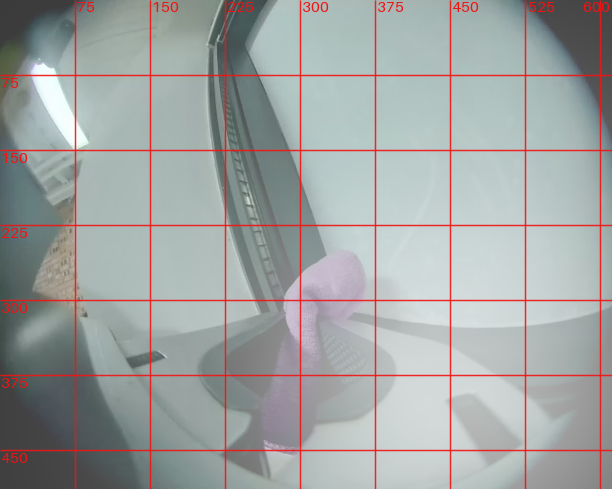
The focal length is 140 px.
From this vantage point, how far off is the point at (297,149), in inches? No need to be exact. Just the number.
6
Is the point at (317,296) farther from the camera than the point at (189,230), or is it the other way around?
point at (189,230)
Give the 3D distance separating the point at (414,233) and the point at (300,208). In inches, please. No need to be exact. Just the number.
5
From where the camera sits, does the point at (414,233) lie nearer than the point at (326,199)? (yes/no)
yes
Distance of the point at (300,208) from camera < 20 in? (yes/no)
yes
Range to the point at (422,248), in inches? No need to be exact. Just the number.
4
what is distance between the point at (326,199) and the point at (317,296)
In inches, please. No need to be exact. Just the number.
4
